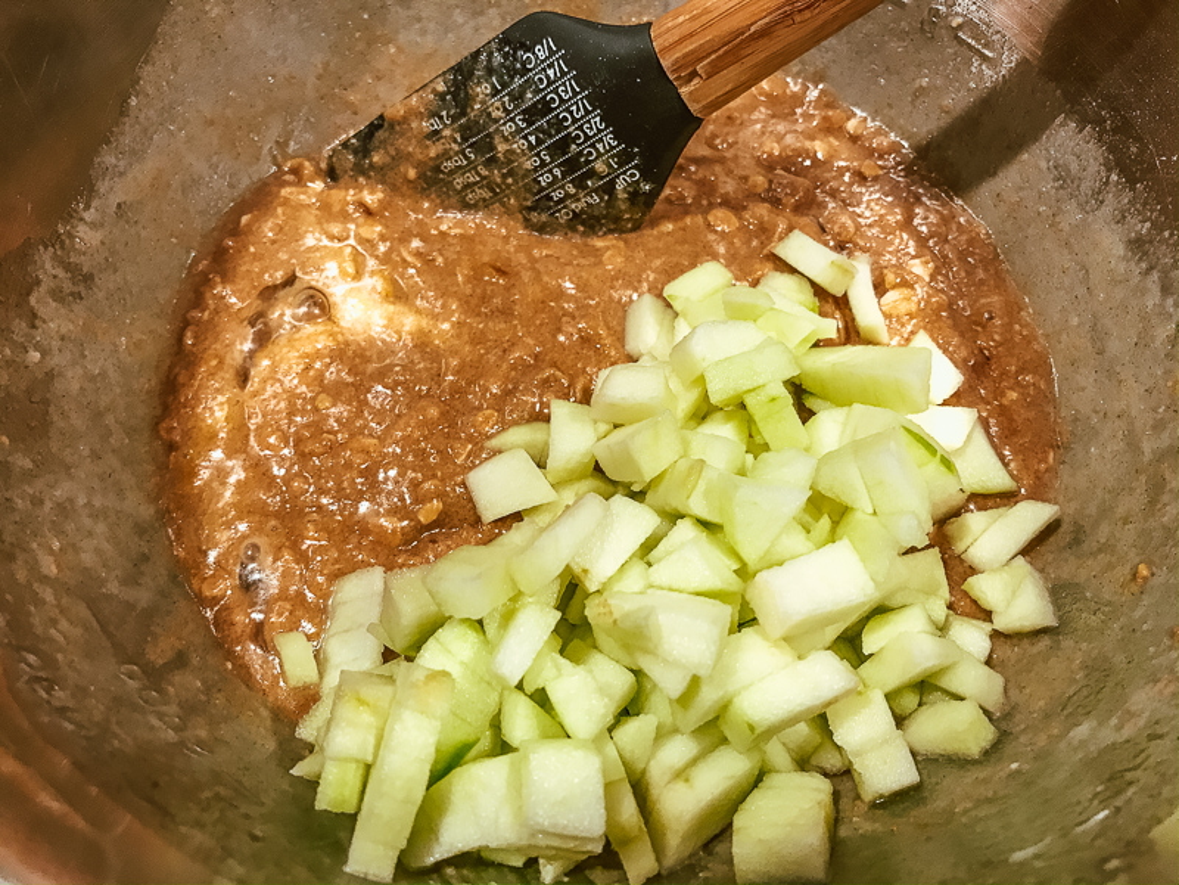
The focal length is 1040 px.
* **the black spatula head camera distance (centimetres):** 21.0
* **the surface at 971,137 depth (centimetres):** 22.9
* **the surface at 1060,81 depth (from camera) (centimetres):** 21.4
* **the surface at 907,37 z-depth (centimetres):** 23.4
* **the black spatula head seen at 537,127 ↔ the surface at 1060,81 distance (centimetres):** 10.8
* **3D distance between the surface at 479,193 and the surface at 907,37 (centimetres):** 10.3
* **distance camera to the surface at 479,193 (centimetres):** 21.9
